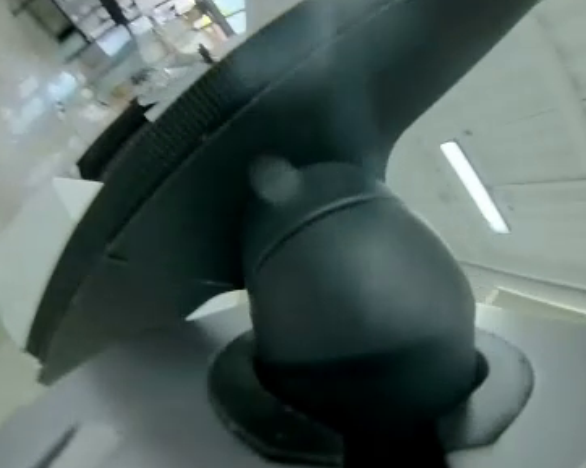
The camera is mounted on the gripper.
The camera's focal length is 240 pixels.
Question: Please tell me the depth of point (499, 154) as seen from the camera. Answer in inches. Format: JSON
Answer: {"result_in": 61.3}

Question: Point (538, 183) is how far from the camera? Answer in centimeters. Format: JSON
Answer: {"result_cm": 136.8}

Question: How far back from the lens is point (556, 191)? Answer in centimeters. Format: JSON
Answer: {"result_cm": 125.0}

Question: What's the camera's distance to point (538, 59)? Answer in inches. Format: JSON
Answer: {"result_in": 29.1}

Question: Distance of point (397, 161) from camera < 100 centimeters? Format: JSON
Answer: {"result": false}

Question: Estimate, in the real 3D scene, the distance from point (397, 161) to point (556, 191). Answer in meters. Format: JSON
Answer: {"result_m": 2.070}

